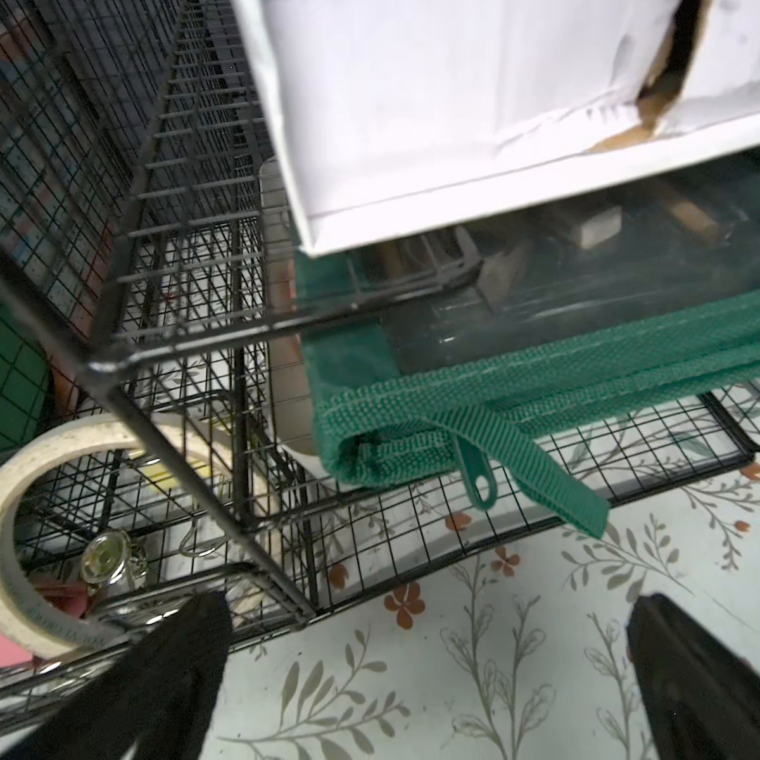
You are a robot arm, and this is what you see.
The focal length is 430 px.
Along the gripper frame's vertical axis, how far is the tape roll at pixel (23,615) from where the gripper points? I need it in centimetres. Down by 4.0 centimetres
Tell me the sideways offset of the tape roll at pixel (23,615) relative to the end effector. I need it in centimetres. Left by 13.3 centimetres
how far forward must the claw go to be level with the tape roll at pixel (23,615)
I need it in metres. 0.026 metres
